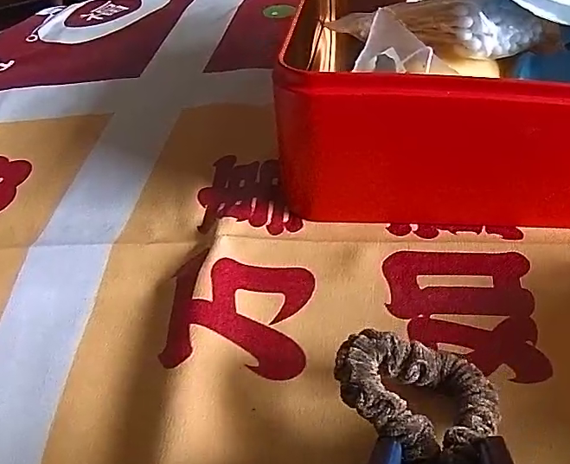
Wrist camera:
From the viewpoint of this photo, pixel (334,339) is 20.3 cm away.
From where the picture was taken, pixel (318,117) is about 21.9 cm away.
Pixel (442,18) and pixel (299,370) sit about 15.3 cm from each other.
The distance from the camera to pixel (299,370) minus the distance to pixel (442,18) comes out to -5.5 cm.
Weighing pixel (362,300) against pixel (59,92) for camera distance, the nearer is pixel (362,300).
